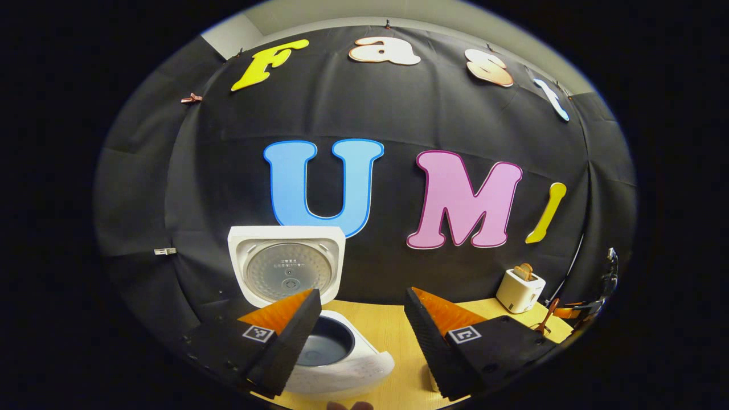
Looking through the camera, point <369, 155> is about 17.4in away.
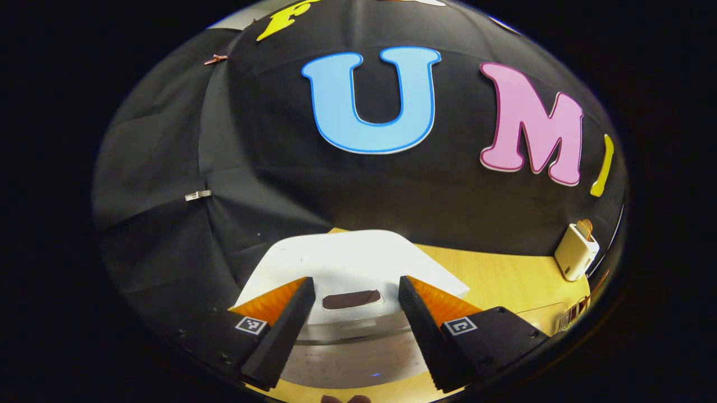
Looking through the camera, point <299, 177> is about 20.7in away.
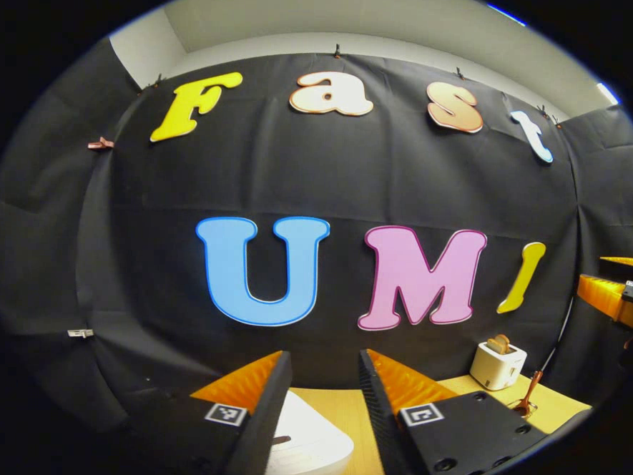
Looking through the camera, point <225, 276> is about 21.2in away.
